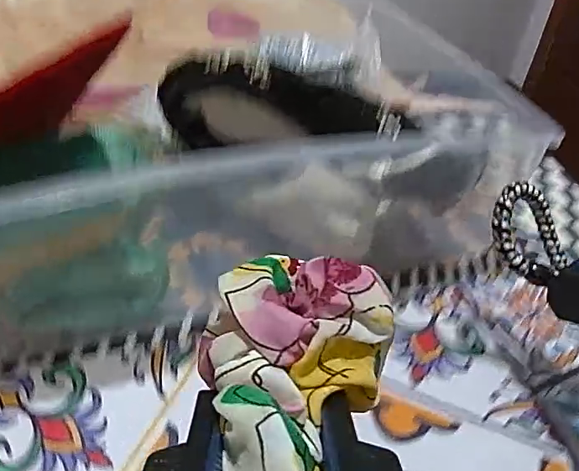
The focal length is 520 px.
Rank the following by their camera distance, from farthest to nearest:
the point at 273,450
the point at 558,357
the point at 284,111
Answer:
the point at 558,357, the point at 284,111, the point at 273,450

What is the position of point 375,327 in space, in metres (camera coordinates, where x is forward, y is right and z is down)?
(0.118, 0.020, 0.021)

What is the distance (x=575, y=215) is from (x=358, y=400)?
248 millimetres

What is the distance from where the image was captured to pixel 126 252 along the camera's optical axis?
0.14 meters

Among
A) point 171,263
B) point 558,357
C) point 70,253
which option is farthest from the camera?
point 558,357

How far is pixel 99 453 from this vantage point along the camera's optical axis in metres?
0.14

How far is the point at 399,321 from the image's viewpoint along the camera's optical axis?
0.672ft

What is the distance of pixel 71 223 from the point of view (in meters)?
0.13

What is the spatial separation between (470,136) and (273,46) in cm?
13.6

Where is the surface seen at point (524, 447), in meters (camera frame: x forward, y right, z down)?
(0.168, 0.089, 0.078)

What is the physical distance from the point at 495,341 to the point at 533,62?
2383mm

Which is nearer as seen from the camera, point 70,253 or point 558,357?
point 70,253

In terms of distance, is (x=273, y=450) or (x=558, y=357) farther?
(x=558, y=357)

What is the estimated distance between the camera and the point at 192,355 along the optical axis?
0.18 m

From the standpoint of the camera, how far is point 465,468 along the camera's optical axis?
159 millimetres

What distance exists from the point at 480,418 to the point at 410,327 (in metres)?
0.05

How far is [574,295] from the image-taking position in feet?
0.52

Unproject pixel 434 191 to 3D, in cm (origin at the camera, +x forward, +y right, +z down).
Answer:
(18.9, 5.4, -1.7)

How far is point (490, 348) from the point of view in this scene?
0.662ft

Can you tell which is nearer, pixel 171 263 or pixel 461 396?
pixel 171 263

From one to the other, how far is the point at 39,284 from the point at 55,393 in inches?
1.73

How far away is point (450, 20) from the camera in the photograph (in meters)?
1.94

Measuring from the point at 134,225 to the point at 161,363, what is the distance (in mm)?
59
